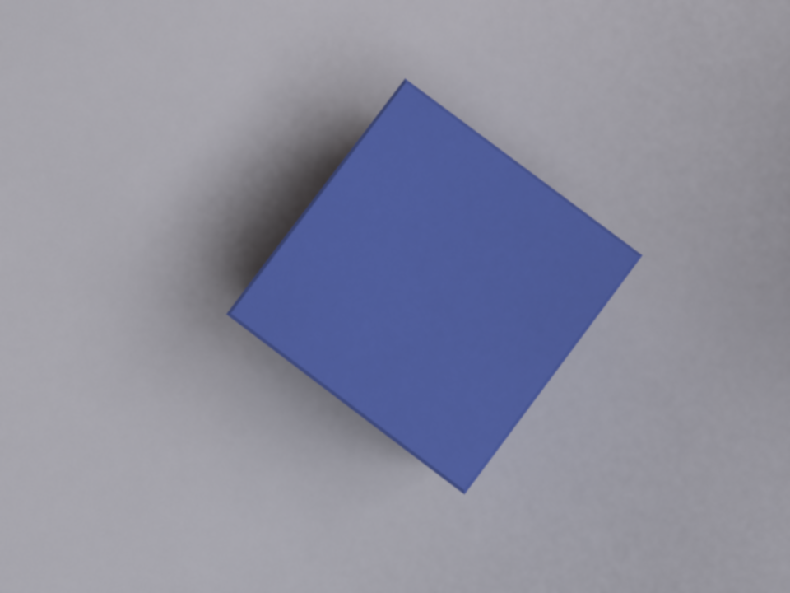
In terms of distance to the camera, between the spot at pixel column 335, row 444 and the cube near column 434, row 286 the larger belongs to the spot at pixel column 335, row 444.
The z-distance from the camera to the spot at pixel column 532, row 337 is 0.216 m.
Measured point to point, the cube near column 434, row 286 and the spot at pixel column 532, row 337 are 0.021 m apart.
